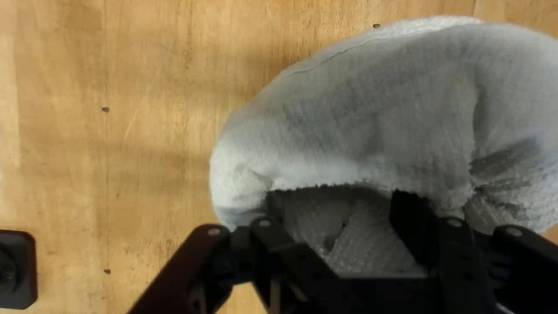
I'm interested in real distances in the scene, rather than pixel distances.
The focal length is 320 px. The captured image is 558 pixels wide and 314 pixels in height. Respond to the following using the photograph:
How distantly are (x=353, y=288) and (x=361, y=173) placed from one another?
56 mm

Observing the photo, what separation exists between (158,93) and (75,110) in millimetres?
75

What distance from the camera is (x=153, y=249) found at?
0.987 ft

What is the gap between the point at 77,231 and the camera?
0.30 meters

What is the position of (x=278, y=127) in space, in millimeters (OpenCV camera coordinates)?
(-1, -12, 123)

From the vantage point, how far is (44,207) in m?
0.30

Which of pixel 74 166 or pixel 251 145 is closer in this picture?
pixel 251 145

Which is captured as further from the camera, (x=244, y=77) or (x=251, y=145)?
(x=244, y=77)

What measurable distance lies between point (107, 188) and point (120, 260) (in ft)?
0.23

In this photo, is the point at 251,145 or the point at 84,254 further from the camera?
the point at 84,254

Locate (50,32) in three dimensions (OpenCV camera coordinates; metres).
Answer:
(-0.194, -0.107, 0.271)

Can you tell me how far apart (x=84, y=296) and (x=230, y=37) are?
11.08 inches

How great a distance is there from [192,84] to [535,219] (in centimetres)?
24.7

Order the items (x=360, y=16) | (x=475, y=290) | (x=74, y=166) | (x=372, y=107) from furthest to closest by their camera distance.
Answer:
1. (x=74, y=166)
2. (x=360, y=16)
3. (x=372, y=107)
4. (x=475, y=290)

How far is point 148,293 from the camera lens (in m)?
0.09

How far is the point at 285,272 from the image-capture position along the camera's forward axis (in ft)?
0.30

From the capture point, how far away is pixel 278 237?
11.1 cm

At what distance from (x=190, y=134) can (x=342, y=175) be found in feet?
0.61

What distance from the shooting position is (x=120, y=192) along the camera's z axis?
29.3 cm

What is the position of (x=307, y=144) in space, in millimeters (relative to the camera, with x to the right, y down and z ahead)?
(11, -6, 123)

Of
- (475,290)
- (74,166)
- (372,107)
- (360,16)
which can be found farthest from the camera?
(74,166)

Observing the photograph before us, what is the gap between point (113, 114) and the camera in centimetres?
28.1

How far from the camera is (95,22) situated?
0.27m
